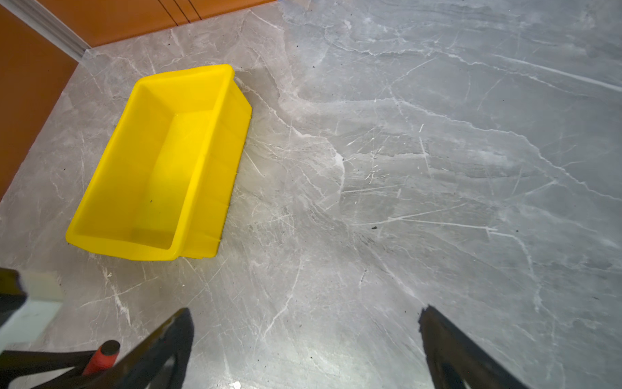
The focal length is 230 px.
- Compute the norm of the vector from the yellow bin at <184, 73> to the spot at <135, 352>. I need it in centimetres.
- 35.3 cm
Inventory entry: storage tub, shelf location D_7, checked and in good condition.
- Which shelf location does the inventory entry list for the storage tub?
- D_7
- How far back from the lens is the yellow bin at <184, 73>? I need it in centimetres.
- 32.4 cm
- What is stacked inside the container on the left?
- Nothing is stacked inside it; the container looks empty.
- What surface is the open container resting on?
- A grey marble-patterned surface
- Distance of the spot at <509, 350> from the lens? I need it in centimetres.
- 19.8 cm
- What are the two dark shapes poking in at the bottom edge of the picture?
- They look like the blurry black fingers of the gripper.
